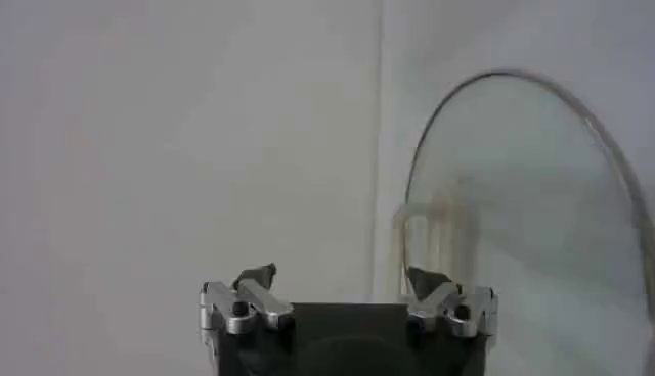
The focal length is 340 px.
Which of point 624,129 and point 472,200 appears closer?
point 624,129

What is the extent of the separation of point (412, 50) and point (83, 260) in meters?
0.56

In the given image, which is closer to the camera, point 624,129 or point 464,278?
point 624,129

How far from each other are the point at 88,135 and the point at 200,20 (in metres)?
0.23

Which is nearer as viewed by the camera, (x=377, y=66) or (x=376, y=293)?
(x=377, y=66)

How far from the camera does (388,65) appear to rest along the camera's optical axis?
1.597 feet

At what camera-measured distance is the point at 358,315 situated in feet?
0.44

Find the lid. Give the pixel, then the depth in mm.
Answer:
[522, 204], 226 mm

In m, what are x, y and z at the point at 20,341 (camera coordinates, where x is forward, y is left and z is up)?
(0.520, 0.470, -0.237)

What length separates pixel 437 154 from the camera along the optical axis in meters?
0.34

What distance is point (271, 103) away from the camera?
1.725 ft

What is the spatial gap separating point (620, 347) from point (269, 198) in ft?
1.49

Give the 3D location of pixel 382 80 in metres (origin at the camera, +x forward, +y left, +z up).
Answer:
(0.516, -0.087, 0.166)

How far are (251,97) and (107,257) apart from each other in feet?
1.10

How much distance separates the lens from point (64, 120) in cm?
48.3

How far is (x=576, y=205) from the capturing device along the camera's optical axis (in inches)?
7.31

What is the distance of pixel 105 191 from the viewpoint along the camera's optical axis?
50.7cm

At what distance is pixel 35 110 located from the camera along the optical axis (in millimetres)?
476
